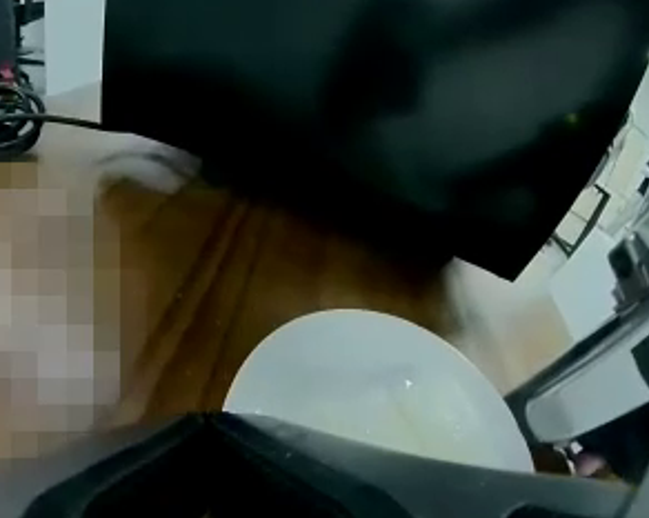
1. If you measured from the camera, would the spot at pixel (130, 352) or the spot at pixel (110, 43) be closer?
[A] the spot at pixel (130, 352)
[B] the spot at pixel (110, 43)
[A] the spot at pixel (130, 352)
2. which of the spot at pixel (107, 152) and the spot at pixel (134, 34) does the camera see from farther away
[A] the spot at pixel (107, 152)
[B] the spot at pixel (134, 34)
[A] the spot at pixel (107, 152)
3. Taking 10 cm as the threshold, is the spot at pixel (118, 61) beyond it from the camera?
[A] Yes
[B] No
[A] Yes
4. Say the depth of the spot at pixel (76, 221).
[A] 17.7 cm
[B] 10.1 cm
[A] 17.7 cm
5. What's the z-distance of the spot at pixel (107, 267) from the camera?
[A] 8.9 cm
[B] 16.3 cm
[B] 16.3 cm
